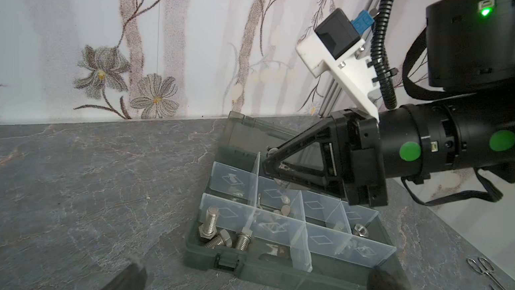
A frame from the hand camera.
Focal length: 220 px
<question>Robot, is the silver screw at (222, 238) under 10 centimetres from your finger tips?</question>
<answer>Nope</answer>
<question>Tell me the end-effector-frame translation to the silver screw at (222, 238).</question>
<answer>Left by 4.0 centimetres, down by 13.8 centimetres, forward by 14.1 centimetres</answer>
